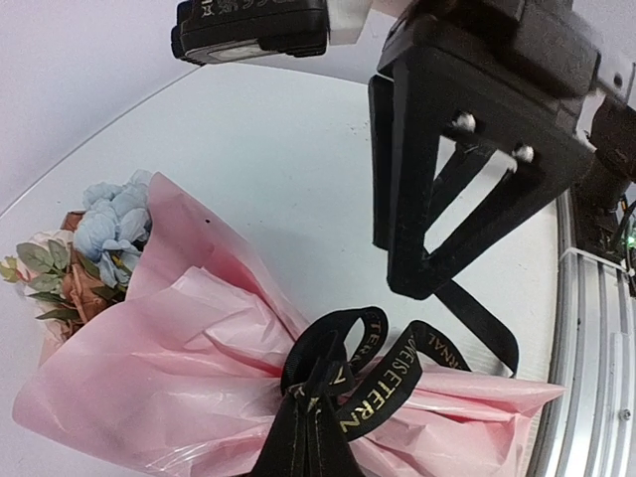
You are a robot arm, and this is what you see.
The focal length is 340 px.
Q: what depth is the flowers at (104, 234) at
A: 0.22 metres
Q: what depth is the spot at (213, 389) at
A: 0.16 metres
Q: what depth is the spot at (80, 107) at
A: 0.49 metres
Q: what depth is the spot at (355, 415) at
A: 0.15 metres
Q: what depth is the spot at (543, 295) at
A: 0.27 metres
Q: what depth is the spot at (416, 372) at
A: 0.16 metres
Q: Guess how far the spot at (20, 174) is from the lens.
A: 0.43 metres
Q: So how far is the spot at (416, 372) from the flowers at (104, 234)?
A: 0.23 metres
